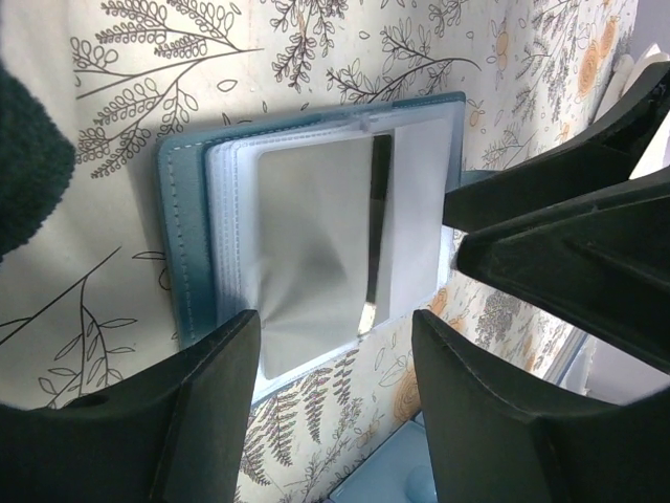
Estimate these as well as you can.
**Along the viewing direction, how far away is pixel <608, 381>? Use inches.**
29.8

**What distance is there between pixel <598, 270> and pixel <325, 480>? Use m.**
0.166

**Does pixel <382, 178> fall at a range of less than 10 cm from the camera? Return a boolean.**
False

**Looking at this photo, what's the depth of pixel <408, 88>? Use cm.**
18.9

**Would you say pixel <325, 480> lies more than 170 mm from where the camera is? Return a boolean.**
True

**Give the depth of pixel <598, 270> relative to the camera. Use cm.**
14.3

